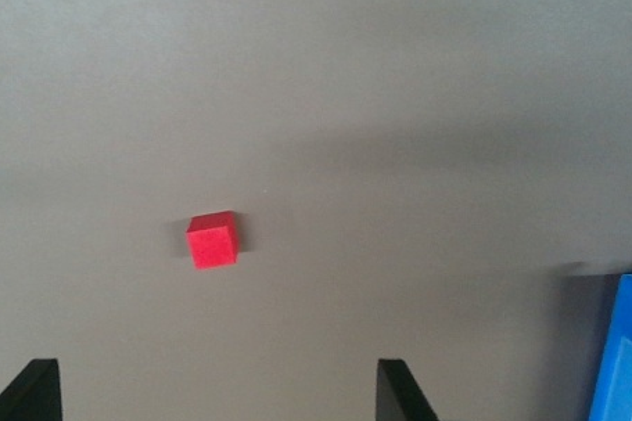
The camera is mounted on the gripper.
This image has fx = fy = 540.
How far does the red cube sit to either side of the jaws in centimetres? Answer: Left by 2.2 cm
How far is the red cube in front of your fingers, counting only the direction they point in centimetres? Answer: About 27.6 cm
